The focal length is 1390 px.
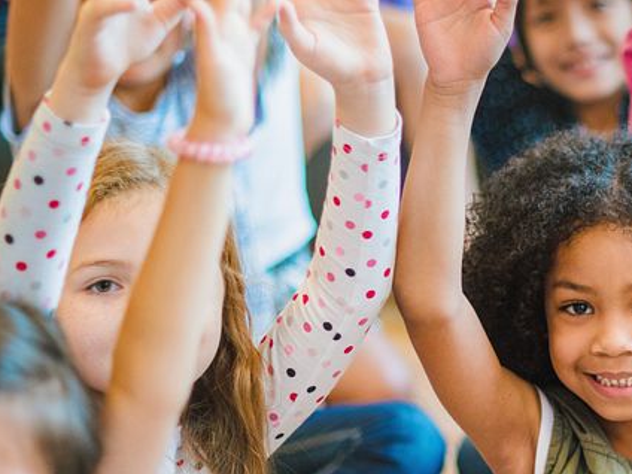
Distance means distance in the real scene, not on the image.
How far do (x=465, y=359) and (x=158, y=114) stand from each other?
63 cm

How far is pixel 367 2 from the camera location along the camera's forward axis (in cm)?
95

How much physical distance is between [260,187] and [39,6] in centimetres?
40

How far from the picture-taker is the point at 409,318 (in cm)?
100

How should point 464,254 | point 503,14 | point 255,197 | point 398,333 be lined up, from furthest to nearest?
1. point 398,333
2. point 255,197
3. point 464,254
4. point 503,14

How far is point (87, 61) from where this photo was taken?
88cm

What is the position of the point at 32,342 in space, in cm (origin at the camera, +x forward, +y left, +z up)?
(84, 17, -6)

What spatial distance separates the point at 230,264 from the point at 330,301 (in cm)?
11

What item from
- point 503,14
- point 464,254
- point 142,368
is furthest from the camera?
point 464,254

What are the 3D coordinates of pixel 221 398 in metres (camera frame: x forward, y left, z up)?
(1.05, 0.07, -0.12)

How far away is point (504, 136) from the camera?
176 cm

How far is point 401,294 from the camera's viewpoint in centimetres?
101

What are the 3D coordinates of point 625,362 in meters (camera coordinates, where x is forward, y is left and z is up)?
(1.01, -0.23, -0.09)

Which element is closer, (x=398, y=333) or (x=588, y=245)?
(x=588, y=245)

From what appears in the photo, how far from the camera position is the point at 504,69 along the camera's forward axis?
179 centimetres

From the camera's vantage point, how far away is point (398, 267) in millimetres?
1005

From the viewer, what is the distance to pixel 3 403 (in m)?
0.81

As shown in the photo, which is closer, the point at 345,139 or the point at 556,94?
the point at 345,139

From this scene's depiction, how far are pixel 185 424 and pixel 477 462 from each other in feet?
2.33

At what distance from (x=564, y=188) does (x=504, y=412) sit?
0.18m

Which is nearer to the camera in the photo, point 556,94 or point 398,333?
point 556,94

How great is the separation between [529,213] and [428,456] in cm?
55

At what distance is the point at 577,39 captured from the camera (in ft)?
5.56
